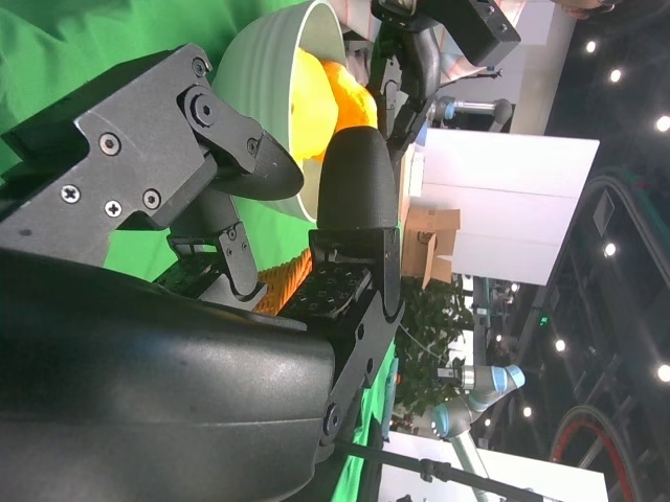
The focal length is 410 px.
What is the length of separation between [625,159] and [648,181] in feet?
1.665

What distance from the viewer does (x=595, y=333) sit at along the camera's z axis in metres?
4.126

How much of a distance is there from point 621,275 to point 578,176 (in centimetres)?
215.5

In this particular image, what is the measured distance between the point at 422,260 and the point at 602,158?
10.344ft

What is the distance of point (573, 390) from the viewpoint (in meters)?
4.507

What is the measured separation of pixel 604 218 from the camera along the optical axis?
4229 millimetres

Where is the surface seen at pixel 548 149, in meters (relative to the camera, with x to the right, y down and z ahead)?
(1.134, -0.553, 2.214)

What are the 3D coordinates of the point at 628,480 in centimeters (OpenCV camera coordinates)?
(244.2, 195.8, 342.5)

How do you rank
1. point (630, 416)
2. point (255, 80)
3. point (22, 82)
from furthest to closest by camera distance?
point (630, 416)
point (255, 80)
point (22, 82)

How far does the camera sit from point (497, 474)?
167.4cm

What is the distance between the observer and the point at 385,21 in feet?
1.434

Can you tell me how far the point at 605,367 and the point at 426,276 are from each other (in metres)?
2.737

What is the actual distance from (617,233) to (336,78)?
4.469 metres

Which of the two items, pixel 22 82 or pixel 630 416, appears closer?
pixel 22 82

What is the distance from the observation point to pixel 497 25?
1.222ft

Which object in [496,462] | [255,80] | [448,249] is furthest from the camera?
[448,249]

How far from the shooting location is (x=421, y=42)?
1.461 feet

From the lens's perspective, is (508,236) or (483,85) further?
(483,85)

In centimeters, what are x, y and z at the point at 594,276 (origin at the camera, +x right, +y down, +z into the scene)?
(275.5, 29.0, 439.2)

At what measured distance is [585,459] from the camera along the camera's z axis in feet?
13.888

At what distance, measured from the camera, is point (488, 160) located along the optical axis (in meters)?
2.315

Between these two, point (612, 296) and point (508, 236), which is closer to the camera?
point (508, 236)

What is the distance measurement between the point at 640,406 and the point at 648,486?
0.604 meters
